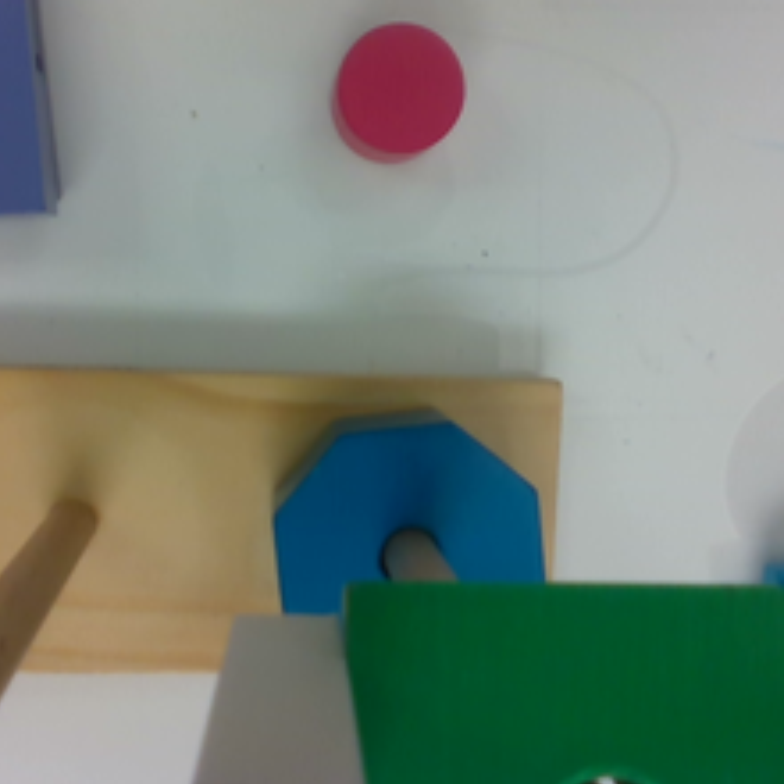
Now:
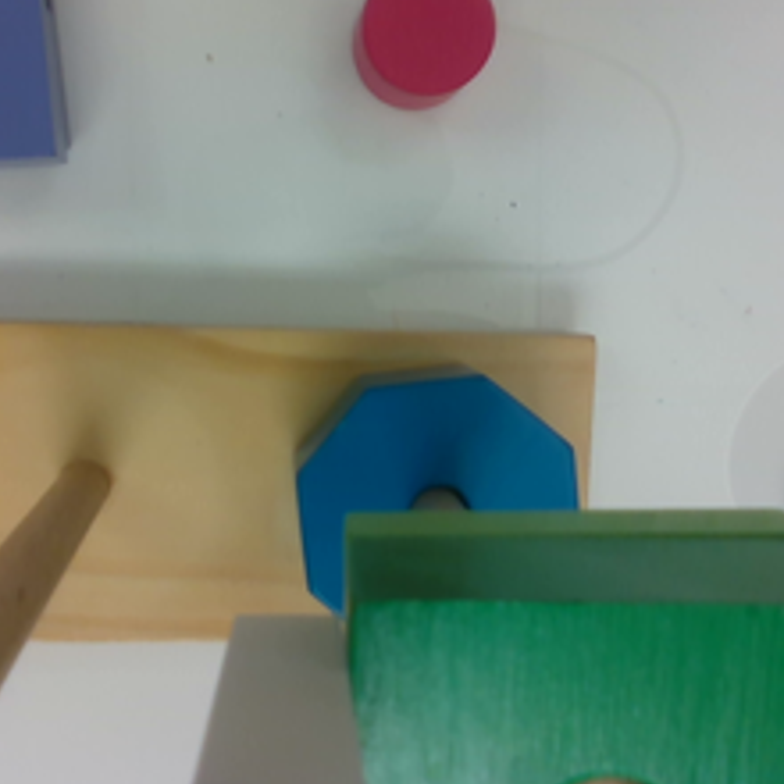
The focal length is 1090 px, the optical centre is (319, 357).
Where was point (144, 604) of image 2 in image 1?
[129, 637]
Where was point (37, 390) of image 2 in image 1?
[27, 432]
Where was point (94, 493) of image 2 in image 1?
[80, 533]
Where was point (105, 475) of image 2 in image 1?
[91, 514]
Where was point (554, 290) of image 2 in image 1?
[524, 334]
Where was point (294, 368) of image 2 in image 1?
[273, 412]
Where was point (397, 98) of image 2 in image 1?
[372, 153]
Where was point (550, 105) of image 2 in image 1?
[520, 157]
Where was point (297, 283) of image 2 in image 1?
[278, 327]
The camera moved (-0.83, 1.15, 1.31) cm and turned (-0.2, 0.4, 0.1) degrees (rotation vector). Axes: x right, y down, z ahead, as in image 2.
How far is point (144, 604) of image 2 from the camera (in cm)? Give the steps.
Same point in image 1: (129, 637)
Lens distortion: small
Without the rotation = (129, 637) rotated by (0.2, -0.4, -0.1) degrees = (122, 634)
Parallax in y = 634 - 604 = 30 px
Pixels from centre = 634 - 357 = 277 px
Depth = (focal length * move down - pixels from centre * move ahead) / parallax = (1090 * 1.15 - 277 * 1.31) / 30 = (1253.5 - 362.87) / 30 = 890.63 / 30 = 29.7 cm
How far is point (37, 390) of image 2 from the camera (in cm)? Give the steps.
Same point in image 1: (27, 432)
Lens distortion: small
Without the rotation = (27, 432) rotated by (0.2, -0.4, -0.1) degrees = (19, 429)
Parallax in y = 429 - 390 = 39 px
Pixels from centre = 429 - 357 = 72 px
Depth = (focal length * move down - pixels from centre * move ahead) / parallax = (1090 * 1.15 - 72 * 1.31) / 39 = (1253.5 - 94.32) / 39 = 1159.18 / 39 = 29.7 cm
